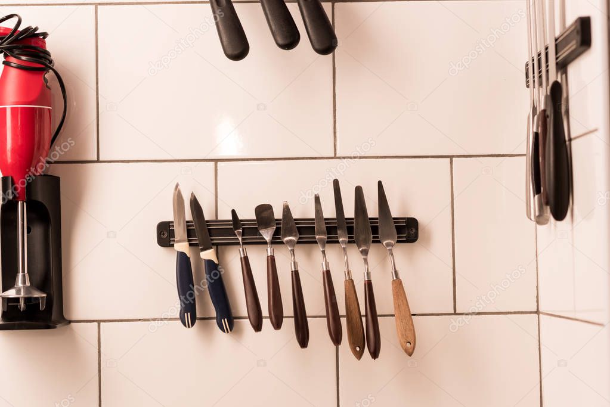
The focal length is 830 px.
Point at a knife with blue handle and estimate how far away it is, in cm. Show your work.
Position in the image: (183, 264)
Opposite edges: (177, 183), (189, 327)
Apparent size = √((189 − 177)² + (327 − 183)²) = 144 px
Physical size ≈ 18.2 cm
Depth = focal length × physical size ÷ apparent size = 830 × 18.2 ÷ 144 = 104.9 cm
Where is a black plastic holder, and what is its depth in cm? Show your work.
Position in the image: (303, 228)
Opposite edges: (157, 234), (418, 228)
Apparent size = √((418 − 157)² + (234 − 228)²) = 261 px
Physical size ≈ 33.5 cm
Depth = focal length × physical size ÷ apparent size = 830 × 33.5 ÷ 261 = 106.5 cm
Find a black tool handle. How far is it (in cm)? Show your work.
Position in the image: (557, 159)
Opposite edges: (556, 81), (560, 220)
Apparent size = √((560 − 556)² + (220 − 81)²) = 139 px
Physical size ≈ 15.8 cm
Depth = focal length × physical size ÷ apparent size = 830 × 15.8 ÷ 139 = 94.3 cm
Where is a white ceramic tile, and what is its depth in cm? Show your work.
Position in the image: (208, 87)
Opposite edges: (100, 70), (330, 109)
Apparent size = √((330 − 100)² + (109 − 70)²) = 233 px
Physical size ≈ 30.8 cm
Depth = focal length × physical size ÷ apparent size = 830 × 30.8 ÷ 233 = 109.7 cm
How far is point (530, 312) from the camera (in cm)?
108.0
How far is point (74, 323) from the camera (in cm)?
108.0
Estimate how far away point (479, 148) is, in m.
1.09
